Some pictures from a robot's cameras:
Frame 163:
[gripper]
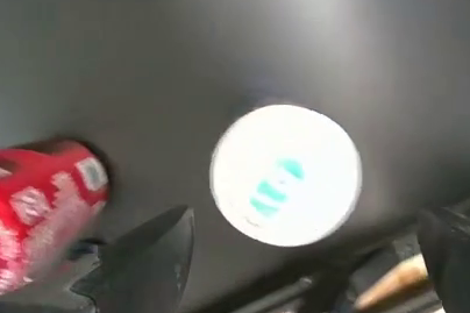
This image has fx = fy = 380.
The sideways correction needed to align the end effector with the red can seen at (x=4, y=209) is 13 centimetres left.
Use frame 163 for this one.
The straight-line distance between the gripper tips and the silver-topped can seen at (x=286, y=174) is 7 centimetres.
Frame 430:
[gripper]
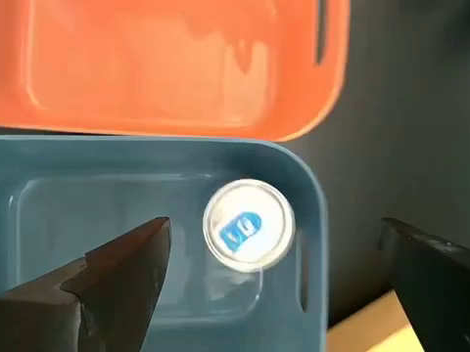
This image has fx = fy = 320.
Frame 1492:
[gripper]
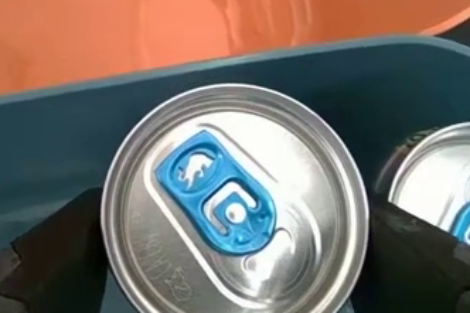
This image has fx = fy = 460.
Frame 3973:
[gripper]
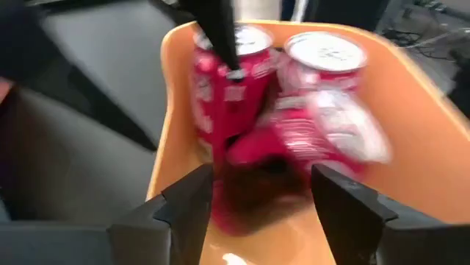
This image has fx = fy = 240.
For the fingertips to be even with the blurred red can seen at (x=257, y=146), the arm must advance 4 centimetres.
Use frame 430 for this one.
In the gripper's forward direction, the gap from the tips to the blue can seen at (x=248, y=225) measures 7 centimetres.
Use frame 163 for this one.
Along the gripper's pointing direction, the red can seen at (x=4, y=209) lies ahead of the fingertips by 5 centimetres.
